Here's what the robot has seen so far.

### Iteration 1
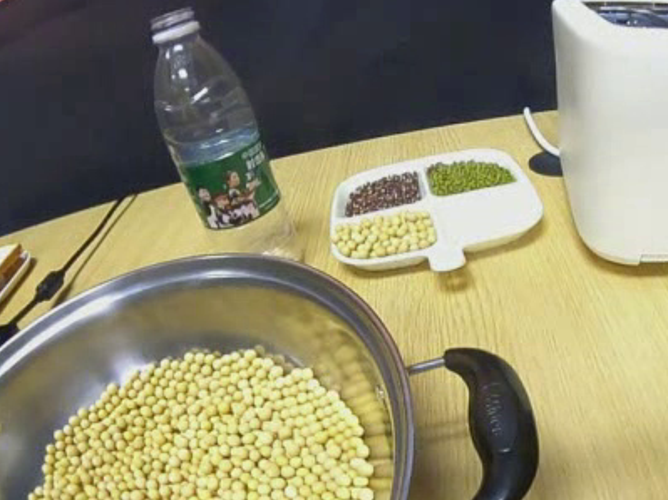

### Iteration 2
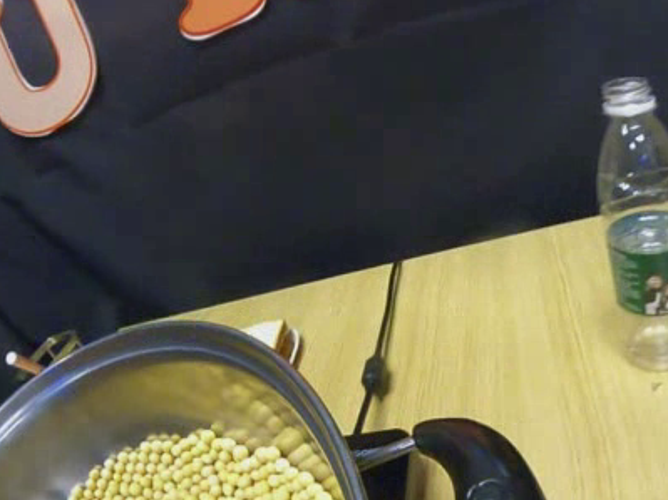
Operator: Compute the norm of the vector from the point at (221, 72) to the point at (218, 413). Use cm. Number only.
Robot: 48.5
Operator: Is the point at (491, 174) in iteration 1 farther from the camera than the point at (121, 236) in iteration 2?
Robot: No.
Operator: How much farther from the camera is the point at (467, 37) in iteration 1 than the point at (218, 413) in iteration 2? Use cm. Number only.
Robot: 32.1
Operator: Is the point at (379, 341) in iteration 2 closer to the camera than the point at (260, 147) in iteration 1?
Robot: No.
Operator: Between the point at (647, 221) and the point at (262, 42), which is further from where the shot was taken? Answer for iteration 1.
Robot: point at (262, 42)
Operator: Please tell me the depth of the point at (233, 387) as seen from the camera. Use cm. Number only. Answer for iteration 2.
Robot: 21.0
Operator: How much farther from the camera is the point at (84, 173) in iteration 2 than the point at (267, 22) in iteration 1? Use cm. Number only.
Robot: 13.1
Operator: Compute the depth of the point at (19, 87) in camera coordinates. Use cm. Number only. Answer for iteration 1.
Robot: 60.7
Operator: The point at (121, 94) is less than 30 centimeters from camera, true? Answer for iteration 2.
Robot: No.
